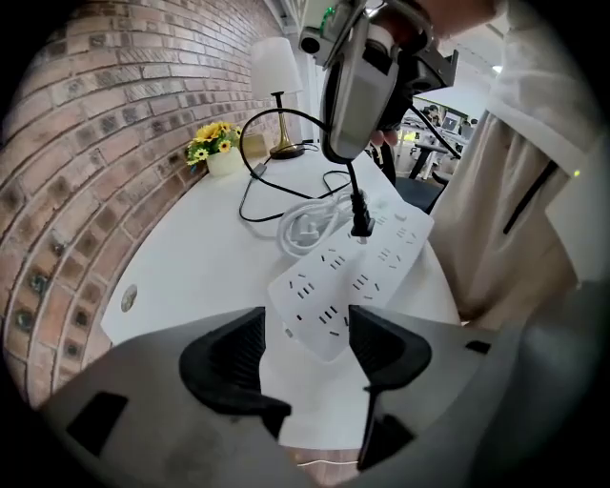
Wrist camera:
1. How far is the power strip at (353,271) to pixel (238,307)?
around 132 mm
2. Judge whether the power strip at (353,271) lies more than 60 mm away from the camera.
yep
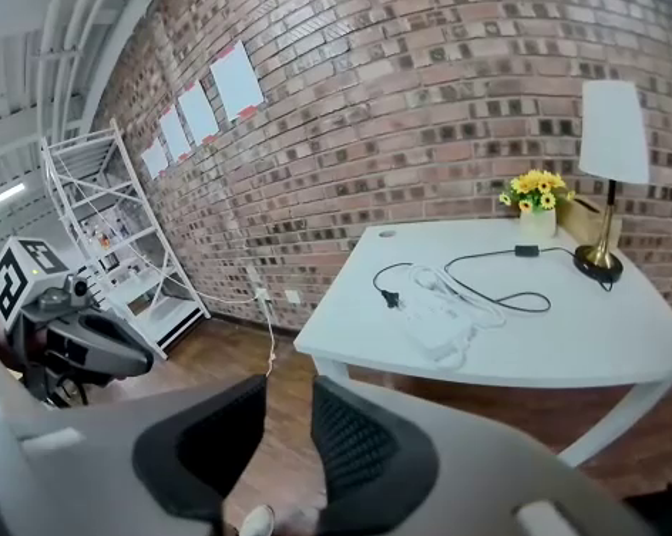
3. How far is pixel (215,376) to pixel (262,343)?
around 412 mm
4. Judge whether pixel (262,324) lies more than 900 mm away from the camera.
yep
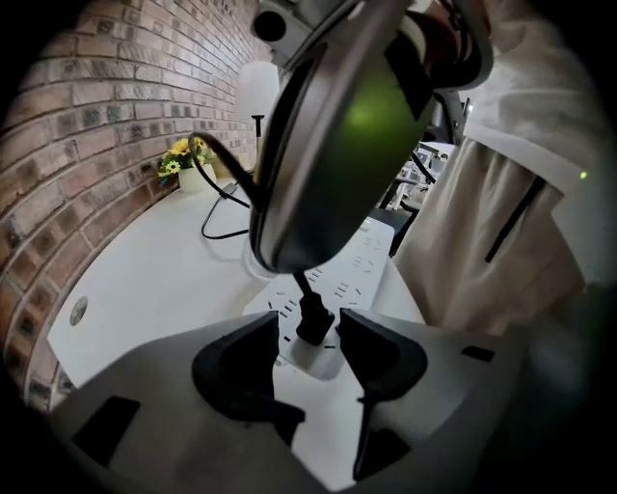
5. How far is pixel (189,211) to pixel (238,233)?
around 189 mm
6. Judge whether pixel (239,133) lies more than 2000 mm away from the camera.
nope
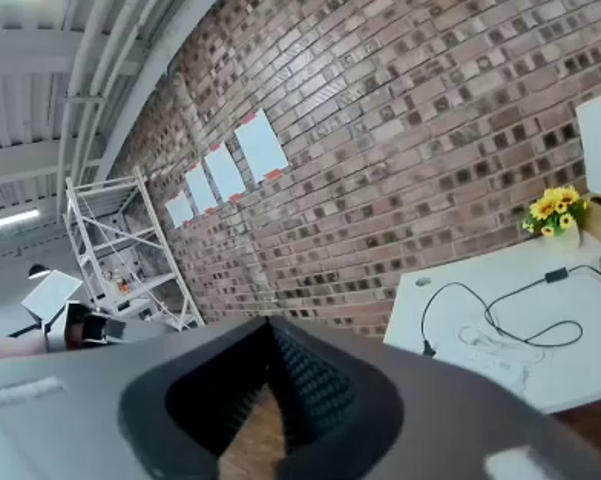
7. How far is pixel (57,267) to pixel (206,129)?
around 5344 mm
8. Judge whether pixel (111,235) lies more than 2800 mm away from the camera.
nope
